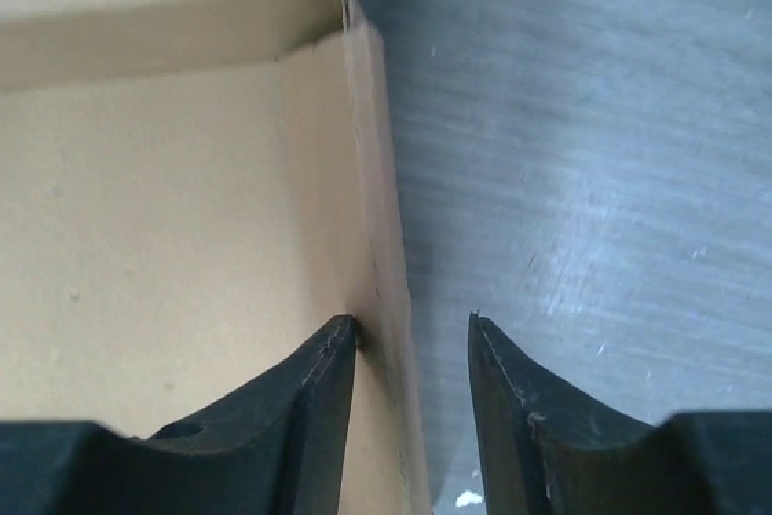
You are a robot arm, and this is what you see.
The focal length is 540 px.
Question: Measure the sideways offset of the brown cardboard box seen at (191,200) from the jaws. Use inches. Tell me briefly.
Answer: From here, 2.9 inches to the left.

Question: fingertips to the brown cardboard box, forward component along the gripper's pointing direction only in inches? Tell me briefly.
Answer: 2.0 inches or so.

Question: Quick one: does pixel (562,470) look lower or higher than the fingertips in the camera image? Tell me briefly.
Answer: In the camera image, pixel (562,470) appears lower than the fingertips.

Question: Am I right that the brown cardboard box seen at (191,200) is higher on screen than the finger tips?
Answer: Yes.

